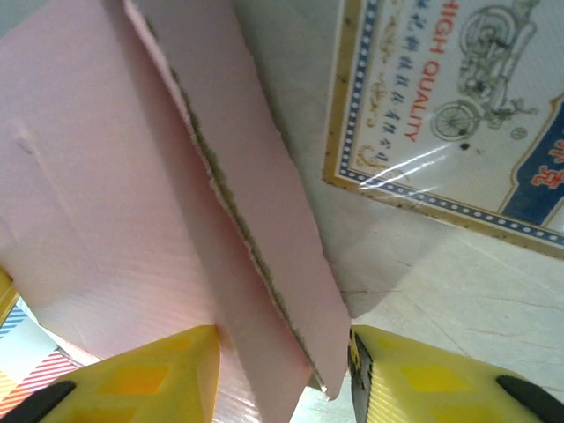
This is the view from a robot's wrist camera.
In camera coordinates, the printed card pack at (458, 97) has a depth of 0.06 metres.
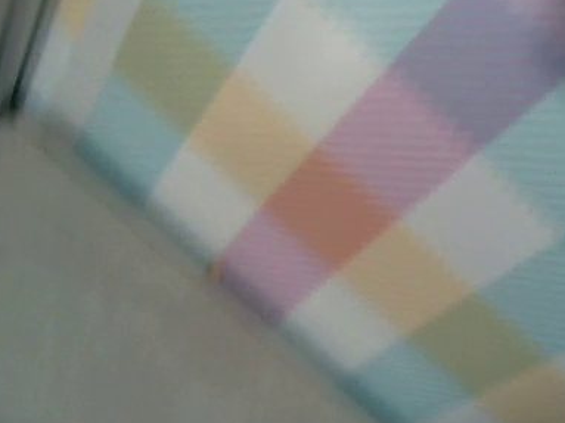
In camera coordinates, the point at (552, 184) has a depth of 0.39 metres.
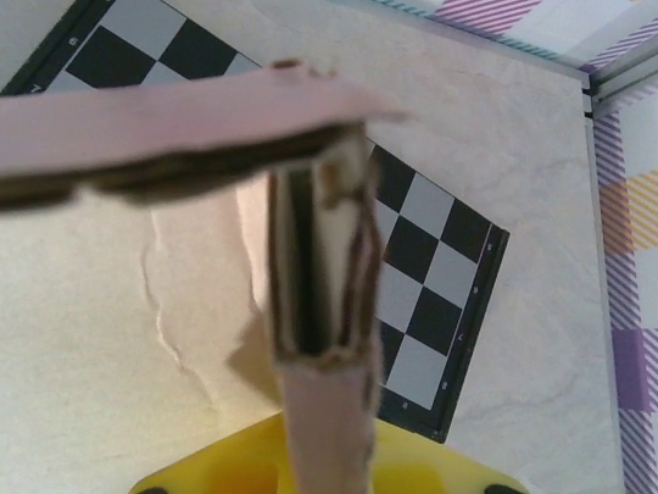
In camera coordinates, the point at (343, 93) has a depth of 0.41 metres.
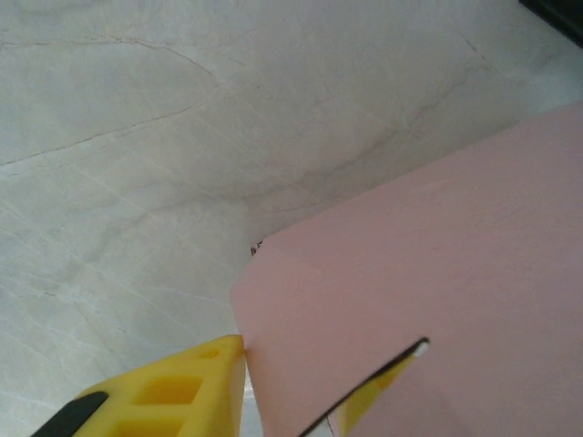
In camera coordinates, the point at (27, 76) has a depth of 0.17 metres.
